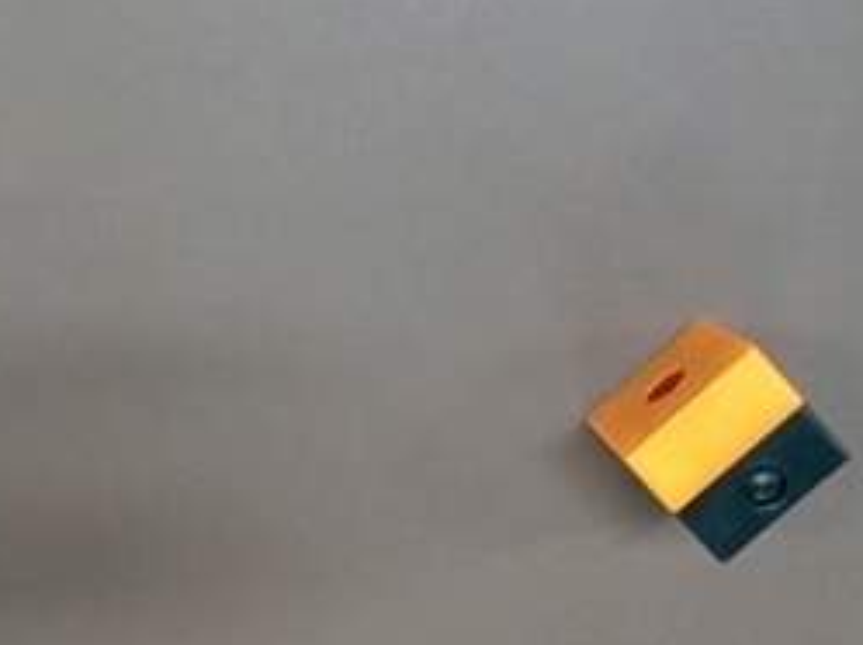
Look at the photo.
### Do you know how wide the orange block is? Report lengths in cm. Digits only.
7.2

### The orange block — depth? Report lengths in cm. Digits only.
56.0

